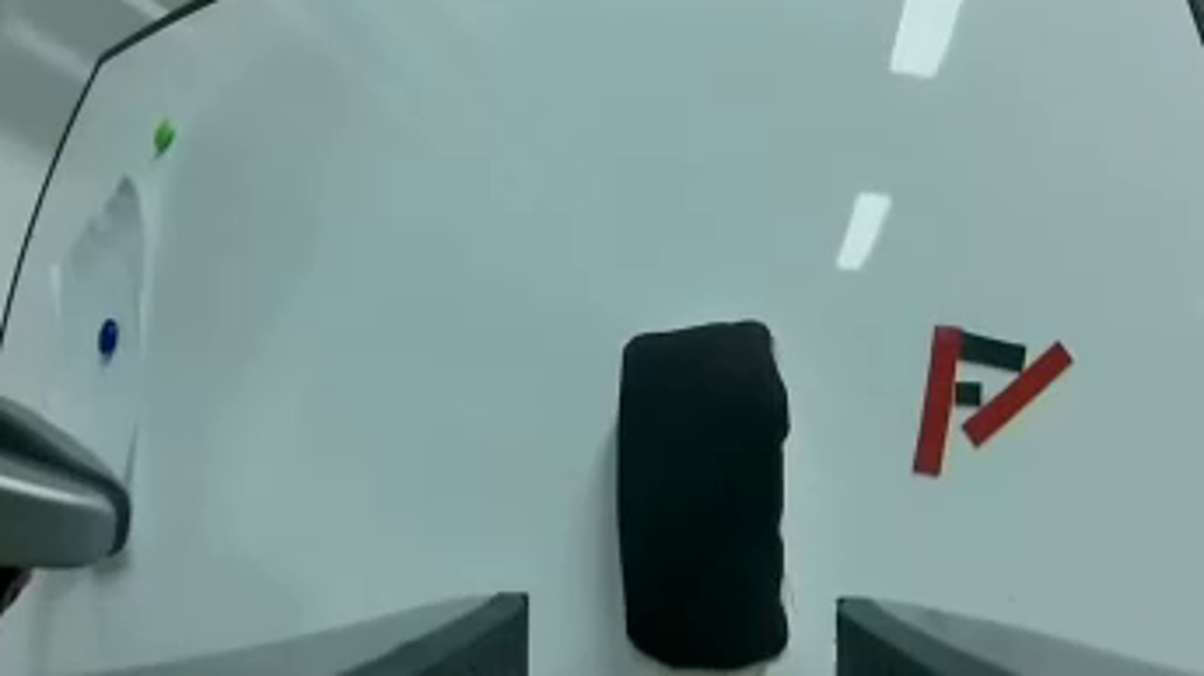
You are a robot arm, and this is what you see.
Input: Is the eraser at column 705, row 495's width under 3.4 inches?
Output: yes
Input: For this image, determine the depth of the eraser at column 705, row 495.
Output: ~162 millimetres
